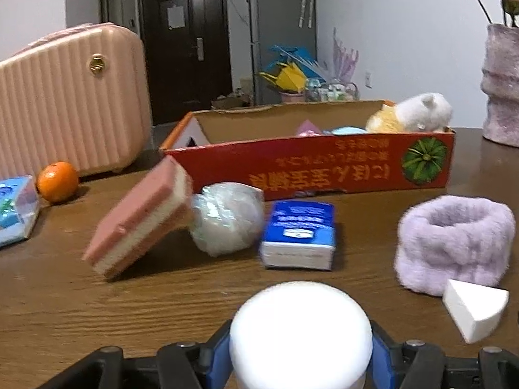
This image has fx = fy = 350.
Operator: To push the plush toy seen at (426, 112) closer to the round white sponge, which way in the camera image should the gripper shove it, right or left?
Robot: left
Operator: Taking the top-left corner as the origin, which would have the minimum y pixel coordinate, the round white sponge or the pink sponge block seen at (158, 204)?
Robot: the pink sponge block
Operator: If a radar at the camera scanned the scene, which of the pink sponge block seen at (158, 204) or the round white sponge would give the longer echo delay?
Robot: the pink sponge block
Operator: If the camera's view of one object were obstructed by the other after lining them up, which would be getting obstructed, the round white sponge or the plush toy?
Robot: the plush toy
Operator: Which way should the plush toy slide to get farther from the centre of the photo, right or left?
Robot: right
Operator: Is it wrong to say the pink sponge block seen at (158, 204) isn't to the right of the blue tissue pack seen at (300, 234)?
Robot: no
